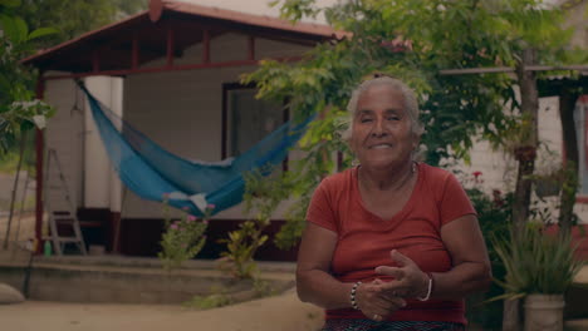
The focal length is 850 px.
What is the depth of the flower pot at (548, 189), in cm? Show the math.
Edges: (534, 188), (560, 188)
Actual size ≈ 19.8 cm
Size in the image = 560 − 534 = 26 px
Depth = focal length × actual size / size in the image = 850 × 19.8 / 26 = 647.3 cm
